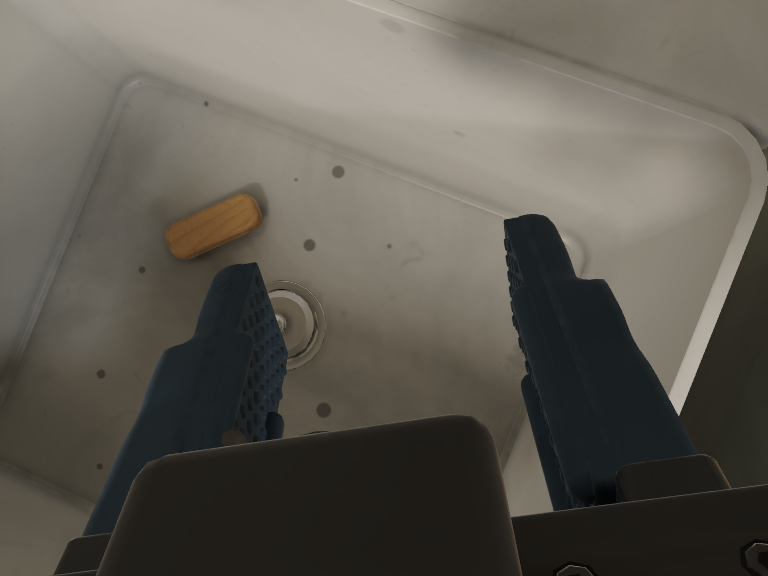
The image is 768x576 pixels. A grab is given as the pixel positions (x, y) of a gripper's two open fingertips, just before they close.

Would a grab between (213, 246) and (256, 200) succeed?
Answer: No

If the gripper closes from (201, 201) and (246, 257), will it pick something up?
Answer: Yes

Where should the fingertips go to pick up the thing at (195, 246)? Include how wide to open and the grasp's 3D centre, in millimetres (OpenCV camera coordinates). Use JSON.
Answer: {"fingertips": [[210, 203], [231, 255]], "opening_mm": 58, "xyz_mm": [-164, -59, 672]}

